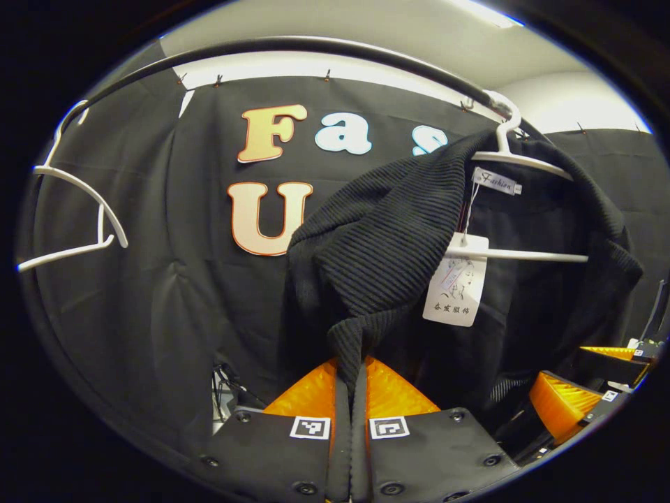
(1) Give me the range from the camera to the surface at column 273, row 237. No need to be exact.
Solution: 79 cm.
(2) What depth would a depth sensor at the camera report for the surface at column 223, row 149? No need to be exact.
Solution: 72 cm.
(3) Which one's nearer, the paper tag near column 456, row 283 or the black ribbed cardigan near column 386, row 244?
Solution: The black ribbed cardigan.
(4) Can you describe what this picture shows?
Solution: A gripper with orange fingers holds part of a black ribbed garment on a white hanger, with large decorative letters on a black curtain behind it.
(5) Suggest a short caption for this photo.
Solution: Robot gripper handling a hanging garment
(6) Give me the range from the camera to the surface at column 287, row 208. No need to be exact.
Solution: 78 cm.
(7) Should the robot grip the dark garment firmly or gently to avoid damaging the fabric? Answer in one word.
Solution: Gently
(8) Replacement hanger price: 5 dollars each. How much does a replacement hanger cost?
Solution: A replacement hanger costs 5 dollars.
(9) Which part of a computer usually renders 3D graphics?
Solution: The graphics card (GPU)
